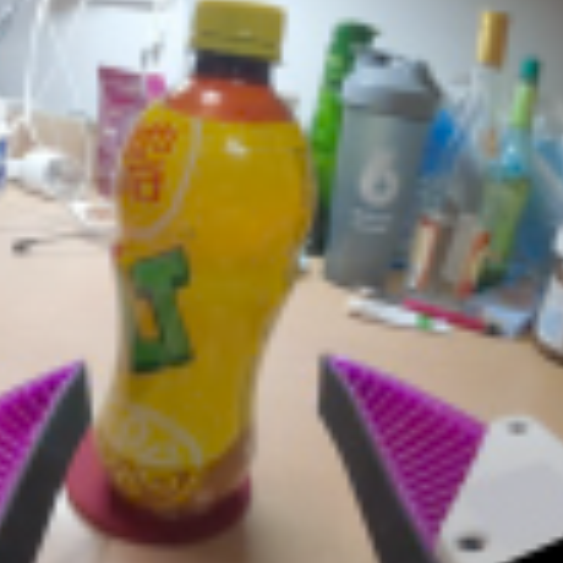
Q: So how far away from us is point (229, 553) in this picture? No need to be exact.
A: About 215 millimeters.
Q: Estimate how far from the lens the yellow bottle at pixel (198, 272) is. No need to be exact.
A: About 153 millimeters.
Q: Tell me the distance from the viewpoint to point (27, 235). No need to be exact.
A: About 473 millimeters.
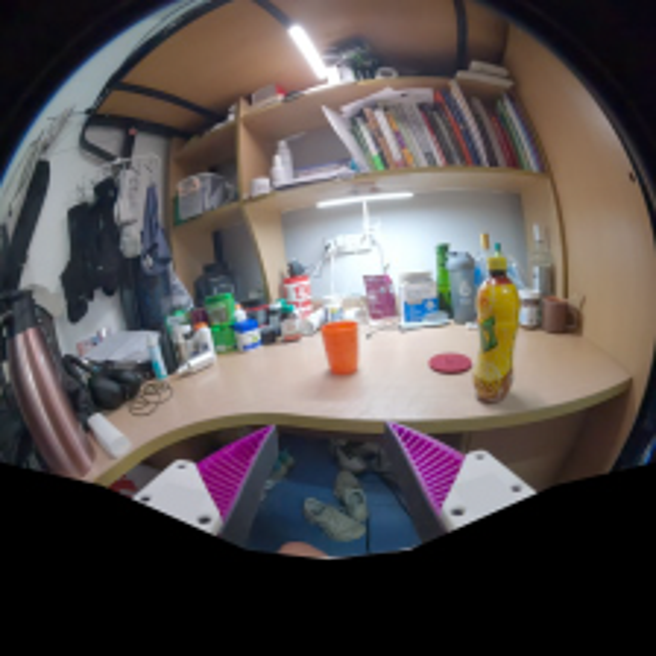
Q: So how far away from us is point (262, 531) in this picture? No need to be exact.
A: About 797 millimeters.
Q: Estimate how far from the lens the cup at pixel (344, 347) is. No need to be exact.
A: About 489 millimeters.
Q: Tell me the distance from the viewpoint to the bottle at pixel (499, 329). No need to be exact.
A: About 285 millimeters.
